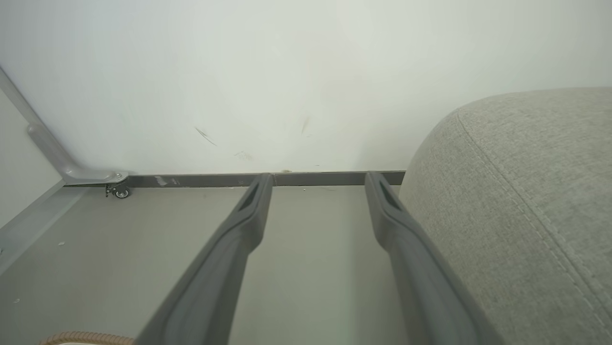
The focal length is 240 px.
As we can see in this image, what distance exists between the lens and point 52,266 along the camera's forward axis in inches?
22.24

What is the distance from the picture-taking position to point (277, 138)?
602mm

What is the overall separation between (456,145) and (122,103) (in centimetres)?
73.0

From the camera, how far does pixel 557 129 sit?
0.18 metres

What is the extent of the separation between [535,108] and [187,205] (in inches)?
29.22

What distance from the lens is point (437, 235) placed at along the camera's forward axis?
23.5 cm

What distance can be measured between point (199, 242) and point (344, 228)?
360 mm

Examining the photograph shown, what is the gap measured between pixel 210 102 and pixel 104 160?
0.45 metres

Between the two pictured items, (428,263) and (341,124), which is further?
(341,124)

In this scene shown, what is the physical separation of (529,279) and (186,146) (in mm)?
717

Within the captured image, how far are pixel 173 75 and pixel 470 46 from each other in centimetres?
61.0

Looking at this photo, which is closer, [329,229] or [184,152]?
[329,229]

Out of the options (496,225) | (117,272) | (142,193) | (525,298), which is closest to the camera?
(525,298)

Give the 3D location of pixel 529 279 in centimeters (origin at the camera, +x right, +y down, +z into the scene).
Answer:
(13.5, 5.3, 13.9)

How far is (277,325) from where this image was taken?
43.3 centimetres

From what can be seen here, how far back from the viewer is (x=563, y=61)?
1.364 ft

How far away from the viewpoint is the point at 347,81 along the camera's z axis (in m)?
0.49

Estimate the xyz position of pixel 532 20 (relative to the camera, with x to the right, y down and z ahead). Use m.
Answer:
(0.391, -0.298, 0.385)

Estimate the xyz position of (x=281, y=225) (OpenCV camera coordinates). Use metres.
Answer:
(-0.064, 0.084, 0.600)

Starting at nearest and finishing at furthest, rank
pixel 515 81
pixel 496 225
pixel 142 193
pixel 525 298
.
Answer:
pixel 525 298
pixel 496 225
pixel 515 81
pixel 142 193

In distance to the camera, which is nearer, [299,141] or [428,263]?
[428,263]

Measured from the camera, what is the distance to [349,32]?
43.4 cm

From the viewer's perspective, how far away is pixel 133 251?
58.2 centimetres
